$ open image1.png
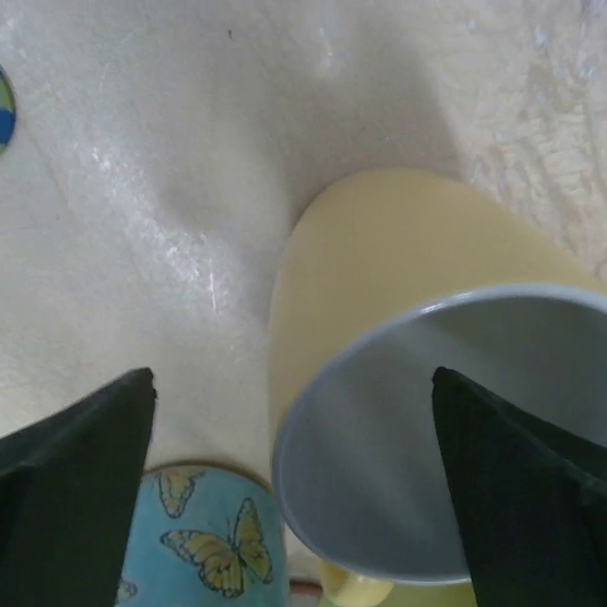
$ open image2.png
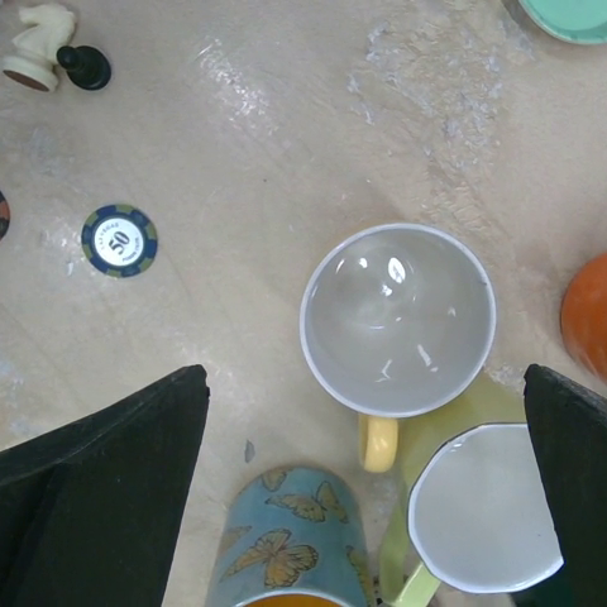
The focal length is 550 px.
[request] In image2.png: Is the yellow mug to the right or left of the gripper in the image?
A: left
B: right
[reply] B
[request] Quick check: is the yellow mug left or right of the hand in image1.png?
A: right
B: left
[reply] A
